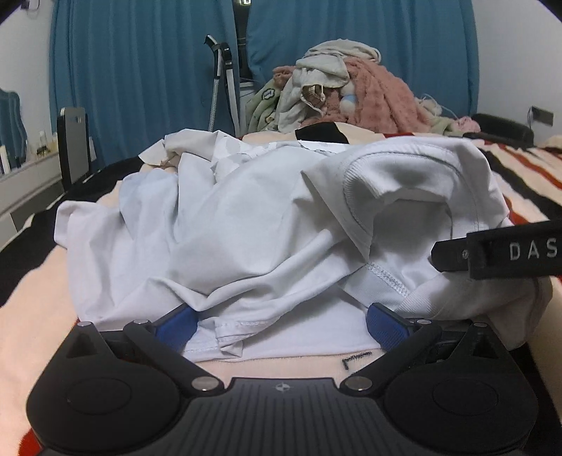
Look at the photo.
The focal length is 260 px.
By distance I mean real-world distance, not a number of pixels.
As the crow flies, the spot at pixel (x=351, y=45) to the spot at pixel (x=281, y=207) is 53.3 inches.
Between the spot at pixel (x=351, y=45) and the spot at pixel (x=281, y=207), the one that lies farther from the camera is the spot at pixel (x=351, y=45).
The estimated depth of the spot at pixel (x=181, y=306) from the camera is 4.9 inches.
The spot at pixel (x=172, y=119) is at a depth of 57.8 inches.
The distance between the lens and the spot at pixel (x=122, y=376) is 2.1 inches.
